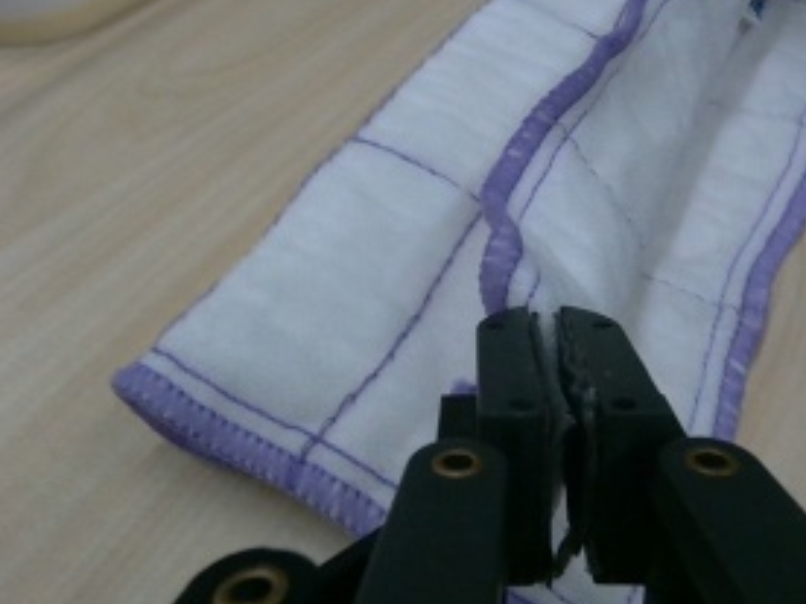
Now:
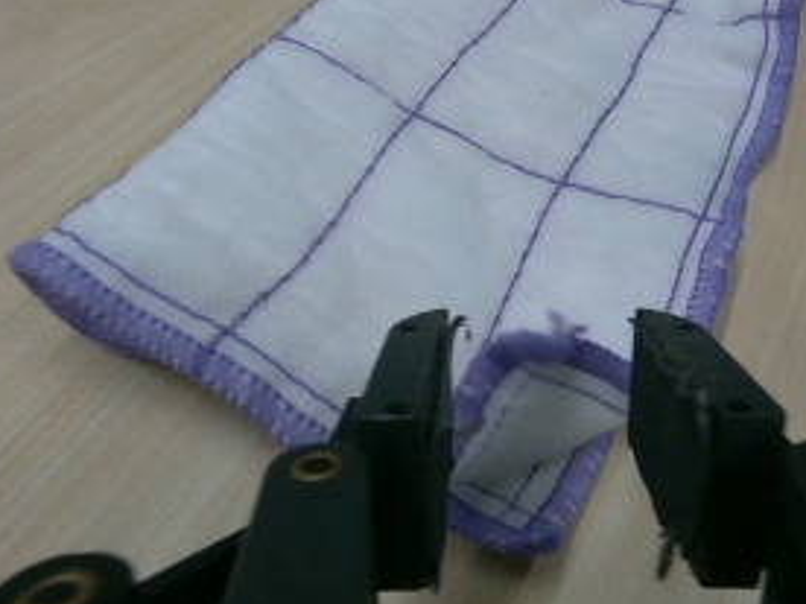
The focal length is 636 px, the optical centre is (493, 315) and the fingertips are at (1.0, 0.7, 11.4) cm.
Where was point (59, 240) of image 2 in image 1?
[157, 361]
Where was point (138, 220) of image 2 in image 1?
[228, 333]
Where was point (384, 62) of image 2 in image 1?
[455, 156]
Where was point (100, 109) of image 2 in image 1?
[188, 201]
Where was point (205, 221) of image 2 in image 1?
[292, 328]
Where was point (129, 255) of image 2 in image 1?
[221, 370]
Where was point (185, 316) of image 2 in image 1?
[276, 427]
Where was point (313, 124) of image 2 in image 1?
[393, 219]
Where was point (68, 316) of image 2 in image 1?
[166, 426]
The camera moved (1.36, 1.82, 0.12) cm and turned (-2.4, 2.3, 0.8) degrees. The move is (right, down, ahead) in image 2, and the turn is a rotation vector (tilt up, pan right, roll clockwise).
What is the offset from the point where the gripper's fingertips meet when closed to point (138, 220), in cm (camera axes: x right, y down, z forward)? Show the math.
Same point in image 1: (228, 333)
Lens distortion: small
Corrected for the turn = (228, 333) rotated by (2.4, -2.3, -0.8) degrees = (198, 310)
Shift in y = 310 - 220 = 90 px
Pixels from centre = 310 - 315 = -5 px
Depth = (focal length · move down - pixels from centre · move ahead) / shift = (636 · 1.82 - (-5) · 0.12) / 90 = (1157.52 - (-0.6)) / 90 = 1158.12 / 90 = 12.9 cm
Right of the camera = (x - centre x) · depth / focal length = (138 - 493) · 12.9 / 636 = -7.2 cm
Down from the camera = (y - centre y) · depth / focal length = (220 - 315) · 12.9 / 636 = -1.9 cm
Offset = (right, down, depth) - fingertips = (-7.2, -1.9, 12.9) - (1.0, 0.7, 11.4) = (-8.2, -2.6, 1.5) cm
Between the fingers? no
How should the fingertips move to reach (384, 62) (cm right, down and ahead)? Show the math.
Same point in image 1: (455, 156)
Lens distortion: small
Corrected for the turn = (455, 156) rotated by (2.4, -2.3, -0.8) degrees = (426, 128)
Shift in y = 128 - 62 = 66 px
Pixels from centre = 128 - 315 = -187 px
Depth = (focal length · move down - pixels from centre · move ahead) / shift = (636 · 1.82 - (-187) · 0.12) / 66 = (1157.52 - (-22.44)) / 66 = 1179.96 / 66 = 17.9 cm
Right of the camera = (x - centre x) · depth / focal length = (384 - 493) · 17.9 / 636 = -3.1 cm
Down from the camera = (y - centre y) · depth / focal length = (62 - 315) · 17.9 / 636 = -7.1 cm
Offset = (right, down, depth) - fingertips = (-3.1, -7.1, 17.9) - (1.0, 0.7, 11.4) = (-4.1, -7.8, 6.5) cm
Between the fingers? no
